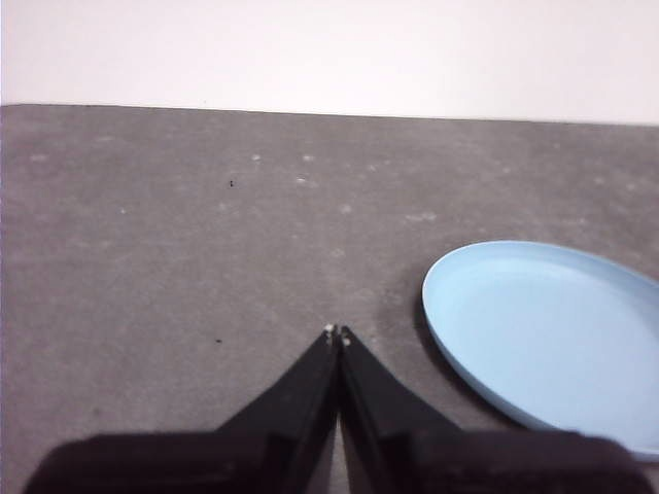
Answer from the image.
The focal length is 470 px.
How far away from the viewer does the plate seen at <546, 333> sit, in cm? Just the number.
33.2
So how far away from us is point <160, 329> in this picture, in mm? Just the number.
306
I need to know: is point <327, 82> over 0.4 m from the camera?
yep
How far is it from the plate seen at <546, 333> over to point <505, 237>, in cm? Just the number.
14.8
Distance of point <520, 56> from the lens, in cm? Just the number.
77.0
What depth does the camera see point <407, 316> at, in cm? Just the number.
34.1
